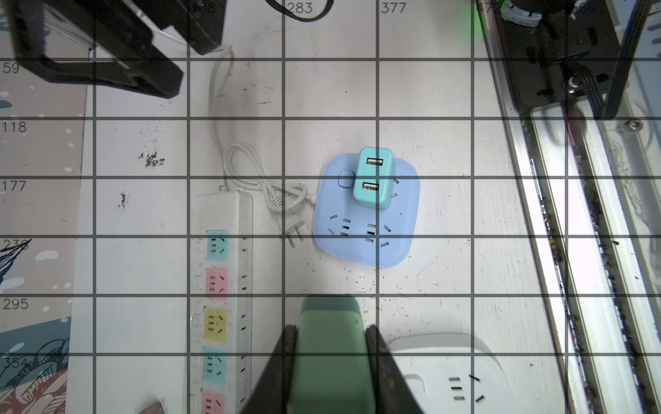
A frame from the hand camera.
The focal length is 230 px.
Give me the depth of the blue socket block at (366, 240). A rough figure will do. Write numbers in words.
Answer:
Two hundred twenty millimetres
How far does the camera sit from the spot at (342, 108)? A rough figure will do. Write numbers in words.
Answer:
Two hundred seventy-four millimetres
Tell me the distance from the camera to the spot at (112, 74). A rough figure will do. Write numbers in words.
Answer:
One hundred twenty-four millimetres
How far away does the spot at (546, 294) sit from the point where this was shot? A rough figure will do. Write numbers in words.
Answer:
One hundred ninety-three millimetres
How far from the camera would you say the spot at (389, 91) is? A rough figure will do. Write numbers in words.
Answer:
Two hundred fifty-five millimetres
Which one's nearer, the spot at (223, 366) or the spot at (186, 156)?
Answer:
The spot at (223, 366)
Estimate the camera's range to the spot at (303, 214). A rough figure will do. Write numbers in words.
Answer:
Two hundred seventy-nine millimetres
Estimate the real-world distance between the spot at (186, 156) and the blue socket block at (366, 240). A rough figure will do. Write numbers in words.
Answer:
Three hundred eleven millimetres
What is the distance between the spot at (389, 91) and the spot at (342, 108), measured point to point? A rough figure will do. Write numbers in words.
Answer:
Fifty-six millimetres
